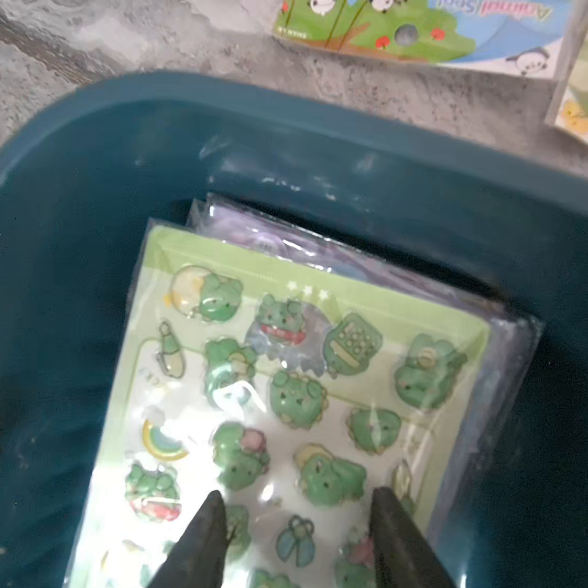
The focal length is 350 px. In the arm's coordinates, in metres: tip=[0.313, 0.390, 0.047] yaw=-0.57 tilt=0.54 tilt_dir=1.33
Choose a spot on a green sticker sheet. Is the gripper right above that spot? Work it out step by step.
Green sticker sheet: pixel (293, 383)
Going straight down, the gripper lands at: (308, 506)
Error right in the image ≈ -0.004 m
Error up in the image ≈ 0.032 m
Image right, in the arm's axes = (cos(yaw), sin(yaw)) = (cos(-0.57), sin(-0.57)) = (0.842, -0.540)
Image up, in the arm's axes = (-sin(yaw), cos(yaw)) = (0.540, 0.842)
Move = error right × image right + error up × image up = -0.004 × (0.842, -0.540) + 0.032 × (0.540, 0.842) = (0.014, 0.029) m
Target = tip + move = (0.313, 0.390) + (0.014, 0.029) = (0.327, 0.419) m
Length of the move = √(0.014² + 0.029²) = 0.032 m
Lined up (within 0.02 m)? 0.032 ≥ 0.02, so no
